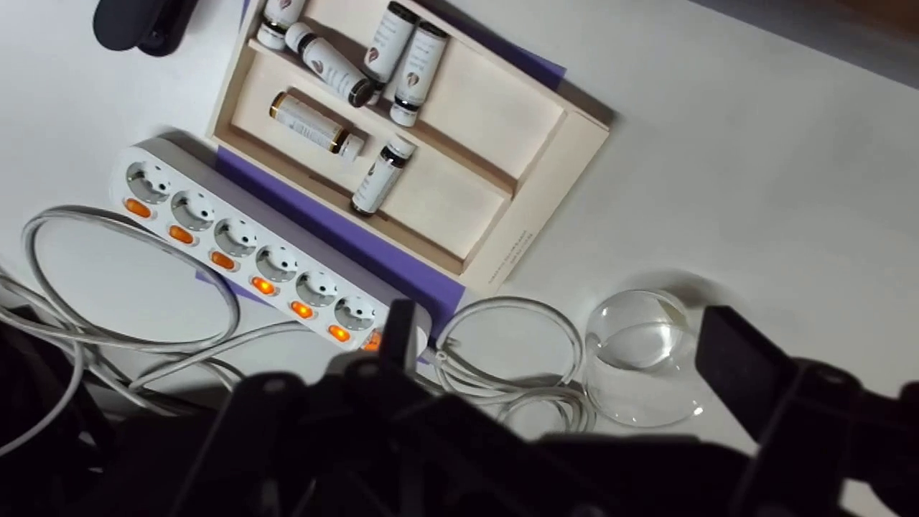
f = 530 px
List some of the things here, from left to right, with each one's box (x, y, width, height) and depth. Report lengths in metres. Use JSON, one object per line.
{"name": "white cable", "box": [0, 207, 309, 250], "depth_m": 0.577}
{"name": "white power strip", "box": [111, 138, 297, 212], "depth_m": 0.484}
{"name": "wooden tray", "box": [210, 0, 399, 294], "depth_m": 0.456}
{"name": "purple sheet", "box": [217, 6, 349, 331], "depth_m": 0.528}
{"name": "small glass bottle", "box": [269, 91, 96, 70], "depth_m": 0.439}
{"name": "small glass bottle", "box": [285, 22, 89, 85], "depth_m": 0.404}
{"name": "small glass bottle", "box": [351, 136, 65, 81], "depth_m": 0.448}
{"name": "small glass bottle", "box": [362, 1, 57, 104], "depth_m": 0.400}
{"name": "small glass bottle", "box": [390, 22, 59, 104], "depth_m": 0.403}
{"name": "white cable", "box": [423, 297, 173, 135], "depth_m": 0.561}
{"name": "clear glass cup", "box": [584, 290, 127, 137], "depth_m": 0.540}

